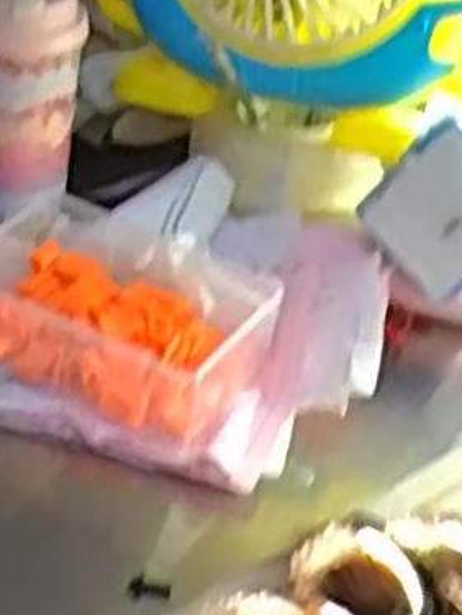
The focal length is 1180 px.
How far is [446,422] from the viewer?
822mm

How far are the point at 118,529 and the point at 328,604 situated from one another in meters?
0.156

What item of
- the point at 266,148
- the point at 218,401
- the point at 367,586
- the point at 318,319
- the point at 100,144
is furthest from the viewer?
the point at 100,144

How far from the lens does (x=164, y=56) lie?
2.803ft

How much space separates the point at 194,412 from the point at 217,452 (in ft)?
0.092

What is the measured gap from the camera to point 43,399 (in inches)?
26.39

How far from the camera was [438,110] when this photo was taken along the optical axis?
0.767 metres

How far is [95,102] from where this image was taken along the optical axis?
90.1cm

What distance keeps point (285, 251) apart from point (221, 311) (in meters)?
0.103

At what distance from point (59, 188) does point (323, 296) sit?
0.194 meters

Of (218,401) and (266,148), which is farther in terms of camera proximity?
(266,148)

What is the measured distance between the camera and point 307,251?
0.804m

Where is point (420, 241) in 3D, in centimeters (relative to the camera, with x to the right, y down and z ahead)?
(11.9, -4.1, 77.9)

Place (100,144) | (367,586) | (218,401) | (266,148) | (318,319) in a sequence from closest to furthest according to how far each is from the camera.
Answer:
(367,586), (218,401), (318,319), (266,148), (100,144)

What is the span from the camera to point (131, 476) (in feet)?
2.199

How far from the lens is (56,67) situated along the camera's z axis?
746mm

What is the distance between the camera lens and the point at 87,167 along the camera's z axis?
95.4cm

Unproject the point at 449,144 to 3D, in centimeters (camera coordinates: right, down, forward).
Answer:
(13.3, -9.8, 76.1)

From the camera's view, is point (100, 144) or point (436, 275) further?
point (100, 144)

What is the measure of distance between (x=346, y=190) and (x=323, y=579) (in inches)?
14.21

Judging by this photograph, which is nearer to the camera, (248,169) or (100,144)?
(248,169)

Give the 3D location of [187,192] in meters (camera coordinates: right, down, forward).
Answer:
(-0.031, -0.079, 0.829)

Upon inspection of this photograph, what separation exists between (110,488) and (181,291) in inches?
6.00
